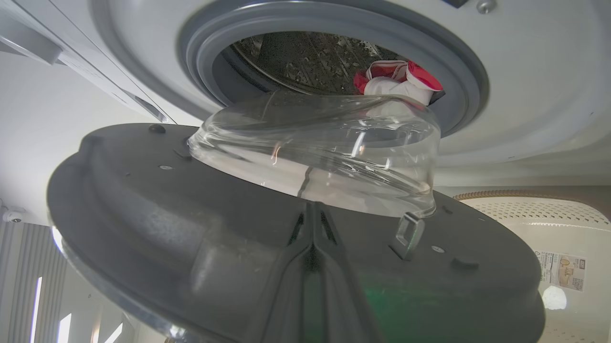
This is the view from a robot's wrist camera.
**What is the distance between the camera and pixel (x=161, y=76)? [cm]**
Roughly 28.1cm.

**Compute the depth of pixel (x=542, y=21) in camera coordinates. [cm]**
It's roughly 10.8cm from the lens.

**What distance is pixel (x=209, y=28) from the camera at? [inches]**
Somewhere near 6.5in.

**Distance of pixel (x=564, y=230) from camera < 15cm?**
No.

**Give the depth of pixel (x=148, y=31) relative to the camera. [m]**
About 0.189m from the camera.

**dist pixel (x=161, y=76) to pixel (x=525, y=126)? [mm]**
It comes to 410mm.

